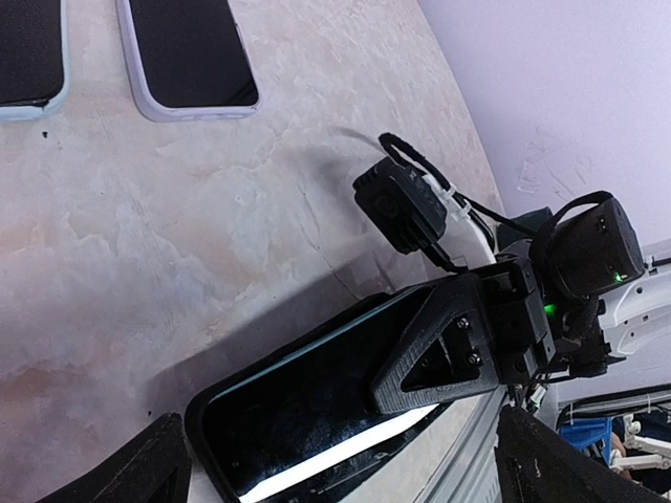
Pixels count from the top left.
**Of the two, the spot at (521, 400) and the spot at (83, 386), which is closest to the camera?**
spot at (83, 386)

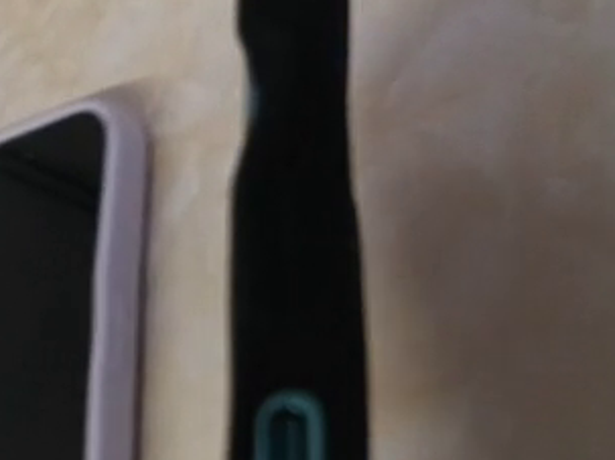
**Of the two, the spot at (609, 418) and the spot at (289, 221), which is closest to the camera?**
spot at (289, 221)

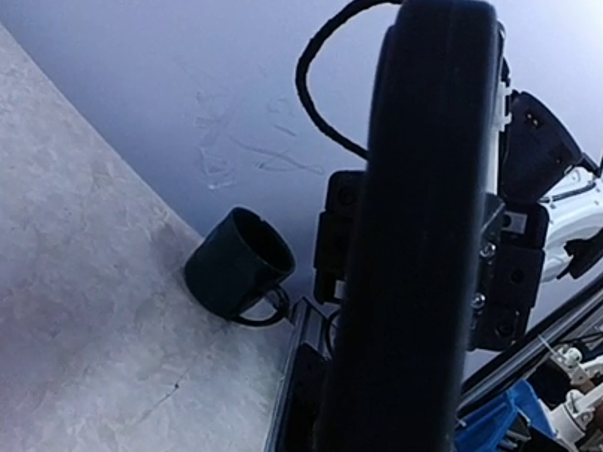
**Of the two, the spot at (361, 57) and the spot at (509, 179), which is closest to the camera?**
spot at (509, 179)

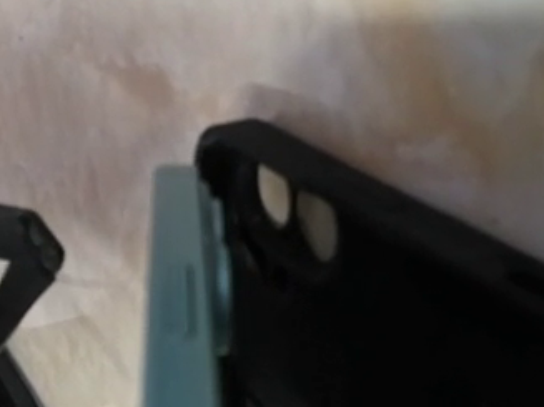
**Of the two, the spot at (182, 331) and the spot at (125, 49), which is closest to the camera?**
spot at (182, 331)

